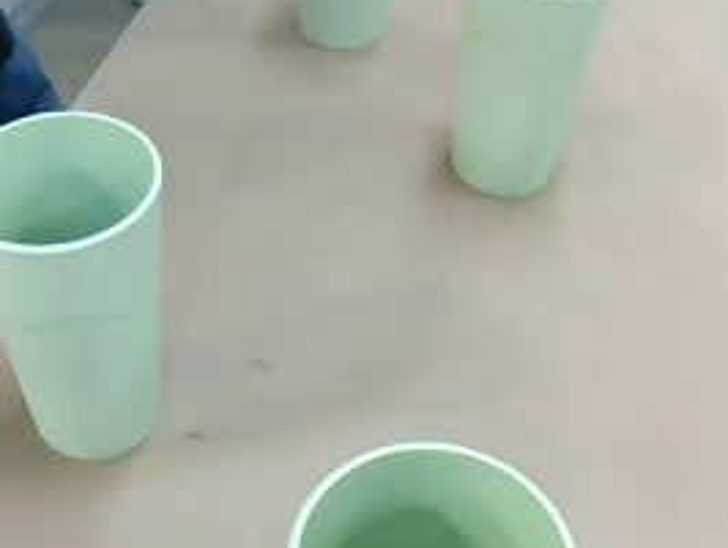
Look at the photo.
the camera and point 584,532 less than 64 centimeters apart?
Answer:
Yes.
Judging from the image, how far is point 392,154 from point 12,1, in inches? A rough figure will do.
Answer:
78 inches or so.
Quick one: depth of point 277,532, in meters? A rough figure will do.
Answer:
0.46 meters, roughly.
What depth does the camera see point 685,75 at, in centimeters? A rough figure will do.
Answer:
About 77 centimeters from the camera.
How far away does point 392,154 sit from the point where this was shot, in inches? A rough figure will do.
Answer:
26 inches, roughly.
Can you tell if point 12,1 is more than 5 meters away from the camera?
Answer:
No.
